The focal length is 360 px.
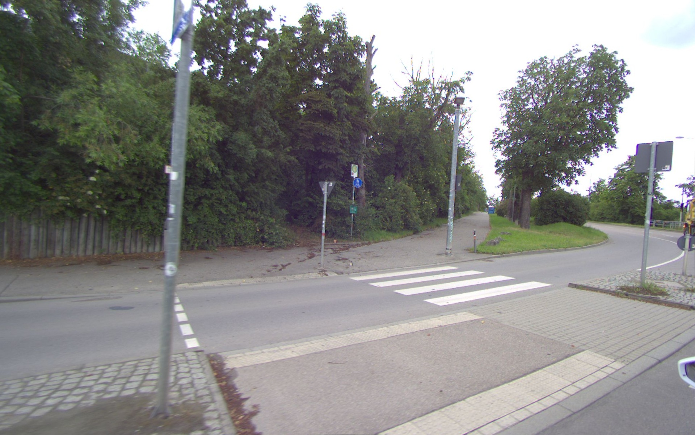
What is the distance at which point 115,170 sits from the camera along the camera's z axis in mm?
9475

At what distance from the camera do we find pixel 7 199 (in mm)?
8463

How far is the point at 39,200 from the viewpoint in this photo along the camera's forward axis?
8654 mm

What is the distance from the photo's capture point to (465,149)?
4976 centimetres

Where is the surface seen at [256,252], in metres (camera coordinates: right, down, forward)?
(-3.08, 1.02, 11.69)

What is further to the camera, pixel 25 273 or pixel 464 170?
pixel 464 170

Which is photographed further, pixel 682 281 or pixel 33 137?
pixel 33 137

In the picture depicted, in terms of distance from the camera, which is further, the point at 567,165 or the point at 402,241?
the point at 567,165

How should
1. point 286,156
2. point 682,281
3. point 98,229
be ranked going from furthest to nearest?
point 286,156
point 98,229
point 682,281

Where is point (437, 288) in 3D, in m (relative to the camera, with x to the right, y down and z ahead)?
(1.87, 1.41, 7.68)

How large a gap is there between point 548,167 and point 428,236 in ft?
49.0

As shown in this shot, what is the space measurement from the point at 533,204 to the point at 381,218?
32.9 meters

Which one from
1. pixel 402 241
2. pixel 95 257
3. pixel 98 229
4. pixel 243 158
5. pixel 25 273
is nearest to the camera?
pixel 25 273

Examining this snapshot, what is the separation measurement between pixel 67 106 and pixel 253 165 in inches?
223

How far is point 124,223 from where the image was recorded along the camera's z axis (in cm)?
1032

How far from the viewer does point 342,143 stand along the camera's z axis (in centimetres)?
1465

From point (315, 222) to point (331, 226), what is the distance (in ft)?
2.51

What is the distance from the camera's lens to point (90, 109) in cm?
806

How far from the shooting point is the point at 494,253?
14045 millimetres

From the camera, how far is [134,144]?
9.45 m

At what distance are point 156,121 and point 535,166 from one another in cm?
2582

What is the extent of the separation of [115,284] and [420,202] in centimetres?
2287

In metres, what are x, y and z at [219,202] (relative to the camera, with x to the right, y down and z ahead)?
(-4.61, -0.59, 12.56)
